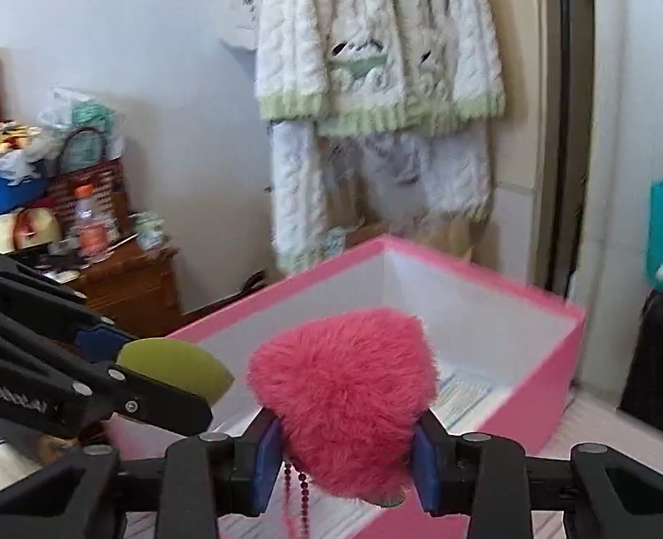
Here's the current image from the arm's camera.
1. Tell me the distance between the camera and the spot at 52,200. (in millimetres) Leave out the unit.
1177
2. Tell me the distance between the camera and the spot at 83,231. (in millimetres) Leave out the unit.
1104
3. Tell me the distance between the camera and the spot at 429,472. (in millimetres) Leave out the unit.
99
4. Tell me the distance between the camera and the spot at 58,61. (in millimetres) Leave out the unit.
1191
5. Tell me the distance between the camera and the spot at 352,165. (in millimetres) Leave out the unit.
1681
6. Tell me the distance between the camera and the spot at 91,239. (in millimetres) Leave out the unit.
1108
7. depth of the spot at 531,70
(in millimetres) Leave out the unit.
1137
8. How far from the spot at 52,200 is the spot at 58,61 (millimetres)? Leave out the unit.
382
